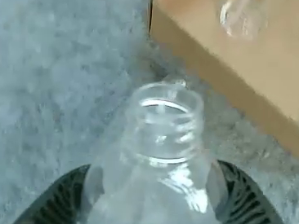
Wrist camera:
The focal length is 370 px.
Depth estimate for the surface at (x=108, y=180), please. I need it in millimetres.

Approx. 119 mm.

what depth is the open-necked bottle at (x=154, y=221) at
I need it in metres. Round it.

Approx. 0.12 m.

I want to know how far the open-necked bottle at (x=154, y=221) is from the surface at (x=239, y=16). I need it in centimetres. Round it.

Approx. 20 cm.

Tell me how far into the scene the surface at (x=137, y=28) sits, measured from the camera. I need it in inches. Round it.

Approx. 11 in.

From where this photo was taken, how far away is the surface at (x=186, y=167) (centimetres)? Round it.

Approx. 12 cm.

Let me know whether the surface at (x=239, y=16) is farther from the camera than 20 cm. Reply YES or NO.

YES.

